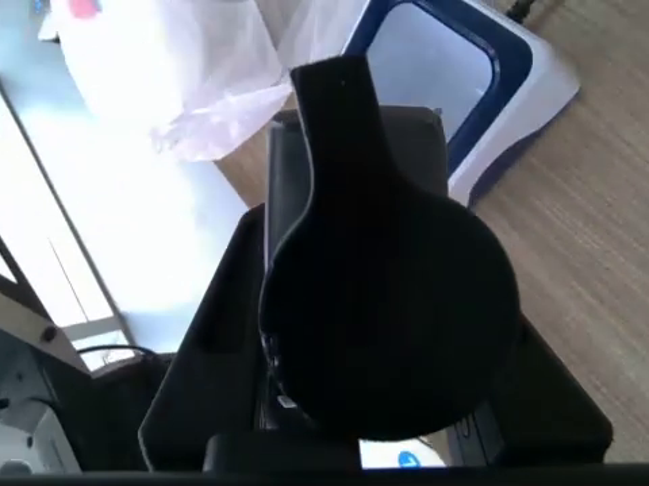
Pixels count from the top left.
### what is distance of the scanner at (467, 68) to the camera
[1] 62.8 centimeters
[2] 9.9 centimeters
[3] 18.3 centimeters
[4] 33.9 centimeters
[3] 18.3 centimeters

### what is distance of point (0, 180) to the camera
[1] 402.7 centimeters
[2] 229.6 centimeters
[2] 229.6 centimeters

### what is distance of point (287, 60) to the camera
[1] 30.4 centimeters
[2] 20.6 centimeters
[1] 30.4 centimeters

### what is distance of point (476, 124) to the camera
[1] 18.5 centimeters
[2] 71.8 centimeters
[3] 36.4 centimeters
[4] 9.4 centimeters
[1] 18.5 centimeters

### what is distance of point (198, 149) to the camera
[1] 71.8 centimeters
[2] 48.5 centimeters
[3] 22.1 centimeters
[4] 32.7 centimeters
[4] 32.7 centimeters

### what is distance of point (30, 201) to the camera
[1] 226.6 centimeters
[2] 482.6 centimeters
[1] 226.6 centimeters

